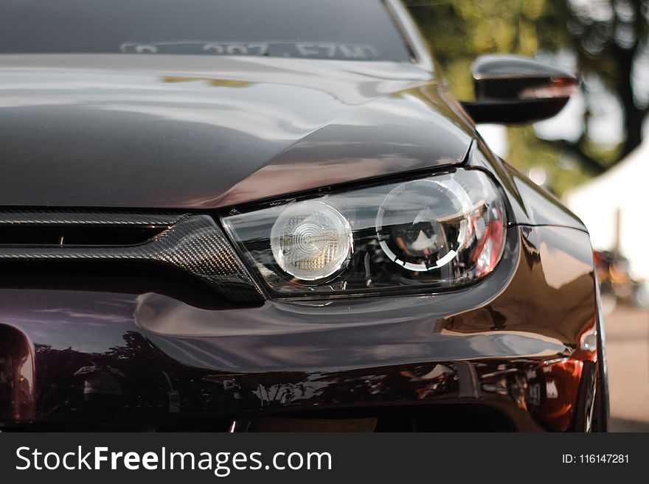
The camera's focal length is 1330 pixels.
Prompt: How much distance separates the camera from the projector lens located at x=424, y=224? Use metres.
Response: approx. 1.98m

Prompt: farther from camera: the side mirror or the headlight lens located at x=378, y=236?
Response: the side mirror

Prompt: Between the headlight lens located at x=378, y=236 and the side mirror located at x=518, y=89, how far is it? Use metres.
Response: approx. 1.22m

Prompt: Work out how far the spot at x=557, y=250 is from the camera's viewpoint. Use metres.
Response: approx. 2.07m

Prompt: does the spot at x=460, y=311 sit further than 4m away from the lens
Response: no

Prompt: Can you tell how far the spot at x=498, y=254 is from the camera? Use metres.
Response: approx. 2.00m

